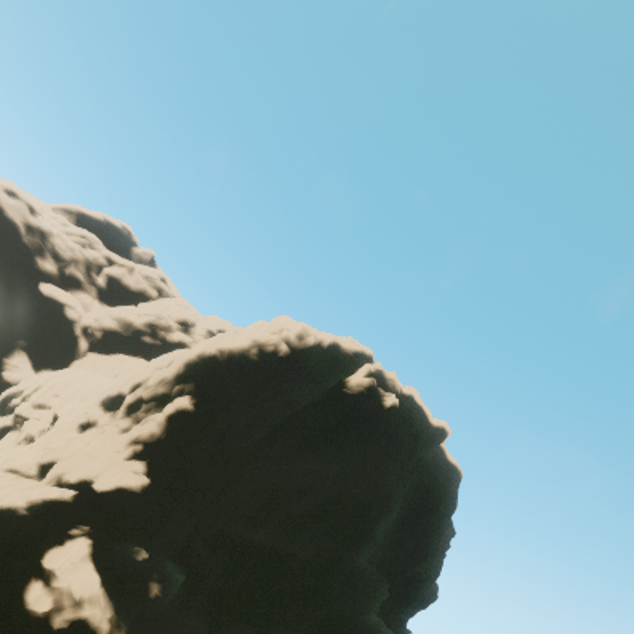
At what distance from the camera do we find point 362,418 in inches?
1463

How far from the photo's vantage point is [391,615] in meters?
46.7

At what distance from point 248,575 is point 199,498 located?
21.1 ft

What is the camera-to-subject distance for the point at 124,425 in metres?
36.4

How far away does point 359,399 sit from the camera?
38.0m

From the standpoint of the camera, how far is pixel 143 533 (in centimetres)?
3141

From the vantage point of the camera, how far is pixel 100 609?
25527mm

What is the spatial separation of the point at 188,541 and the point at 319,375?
14.9 meters

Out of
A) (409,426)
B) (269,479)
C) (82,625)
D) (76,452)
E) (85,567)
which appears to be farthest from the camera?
(409,426)

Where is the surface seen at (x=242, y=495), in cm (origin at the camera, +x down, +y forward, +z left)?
(1326, 3736, 557)

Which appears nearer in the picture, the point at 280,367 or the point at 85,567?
the point at 85,567

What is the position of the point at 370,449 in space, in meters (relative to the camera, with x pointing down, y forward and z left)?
(10.02, 38.46, -3.86)

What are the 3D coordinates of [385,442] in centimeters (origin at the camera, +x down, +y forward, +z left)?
(970, 3914, -501)

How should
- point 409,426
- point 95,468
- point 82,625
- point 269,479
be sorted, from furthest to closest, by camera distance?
1. point 409,426
2. point 269,479
3. point 95,468
4. point 82,625

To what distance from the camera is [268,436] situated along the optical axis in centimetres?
3627

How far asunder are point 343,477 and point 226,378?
11.5 metres

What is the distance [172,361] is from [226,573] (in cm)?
1539

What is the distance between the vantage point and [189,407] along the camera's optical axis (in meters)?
34.7

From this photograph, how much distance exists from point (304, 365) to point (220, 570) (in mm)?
15212

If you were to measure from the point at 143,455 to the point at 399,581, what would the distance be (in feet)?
90.0

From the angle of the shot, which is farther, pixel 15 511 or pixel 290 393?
pixel 290 393

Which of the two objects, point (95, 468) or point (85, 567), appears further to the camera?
point (95, 468)

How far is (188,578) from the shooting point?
33160 millimetres
